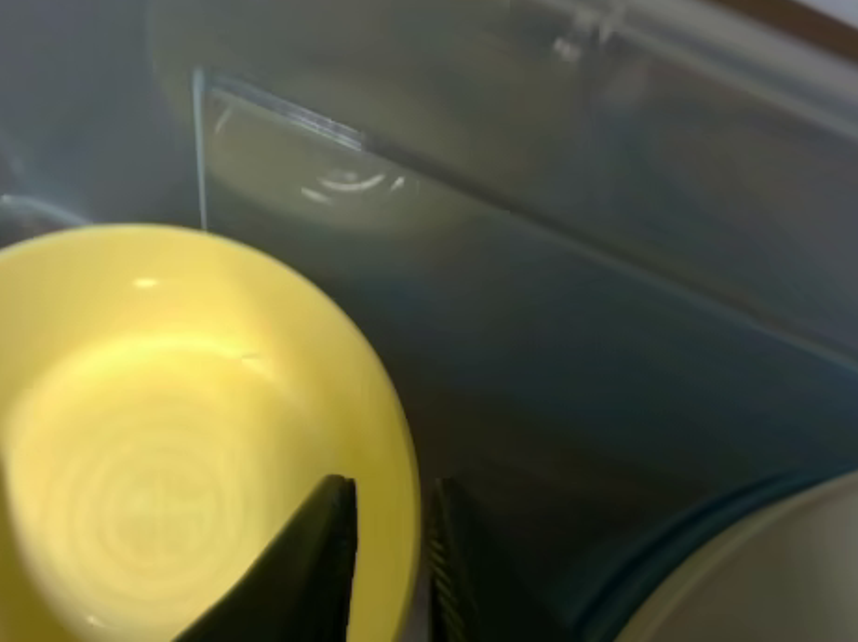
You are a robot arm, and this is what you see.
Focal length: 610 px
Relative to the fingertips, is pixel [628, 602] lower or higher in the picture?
lower
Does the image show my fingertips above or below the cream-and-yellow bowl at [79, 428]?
below
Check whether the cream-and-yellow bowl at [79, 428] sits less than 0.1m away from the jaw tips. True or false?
true
